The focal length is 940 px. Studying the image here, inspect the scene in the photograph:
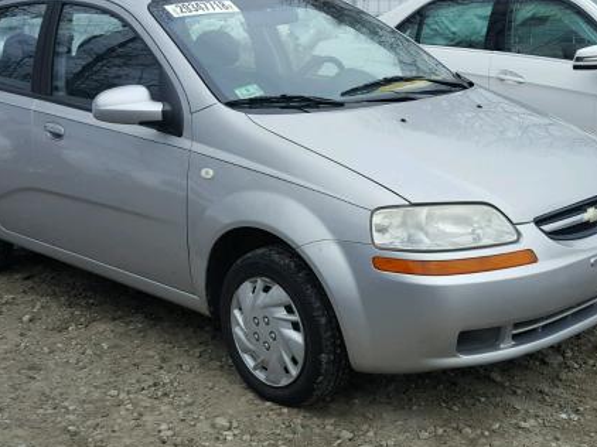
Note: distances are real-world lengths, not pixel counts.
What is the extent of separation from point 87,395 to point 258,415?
30.7 inches

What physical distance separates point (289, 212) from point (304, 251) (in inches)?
6.5

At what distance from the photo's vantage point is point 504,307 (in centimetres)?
330

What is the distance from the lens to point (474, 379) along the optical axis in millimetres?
3970

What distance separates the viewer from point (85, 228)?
4460mm

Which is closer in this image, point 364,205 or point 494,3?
point 364,205

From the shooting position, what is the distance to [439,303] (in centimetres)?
323

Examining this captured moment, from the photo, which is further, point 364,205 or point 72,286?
point 72,286

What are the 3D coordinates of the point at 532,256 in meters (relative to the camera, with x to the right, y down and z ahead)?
(0.83, 0.12, 3.35)

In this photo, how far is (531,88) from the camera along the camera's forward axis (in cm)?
657

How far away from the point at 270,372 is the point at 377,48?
180 cm

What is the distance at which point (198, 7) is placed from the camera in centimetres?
432

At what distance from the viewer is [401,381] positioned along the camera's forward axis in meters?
3.96

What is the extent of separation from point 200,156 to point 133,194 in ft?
1.46

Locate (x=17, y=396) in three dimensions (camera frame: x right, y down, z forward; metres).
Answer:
(-1.18, 0.73, 3.97)

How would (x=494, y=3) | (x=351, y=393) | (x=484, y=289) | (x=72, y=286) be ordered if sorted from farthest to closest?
(x=494, y=3)
(x=72, y=286)
(x=351, y=393)
(x=484, y=289)

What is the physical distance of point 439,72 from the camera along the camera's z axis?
4.76 meters

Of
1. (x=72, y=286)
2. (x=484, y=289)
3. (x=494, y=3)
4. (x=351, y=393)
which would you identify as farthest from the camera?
(x=494, y=3)

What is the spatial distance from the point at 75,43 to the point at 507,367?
255cm

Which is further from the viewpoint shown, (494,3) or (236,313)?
(494,3)

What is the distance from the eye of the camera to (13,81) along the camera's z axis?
4.93 meters

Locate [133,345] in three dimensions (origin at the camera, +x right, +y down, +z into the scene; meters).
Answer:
(-0.78, 0.58, 4.46)

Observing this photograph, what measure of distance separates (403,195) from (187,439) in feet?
4.03
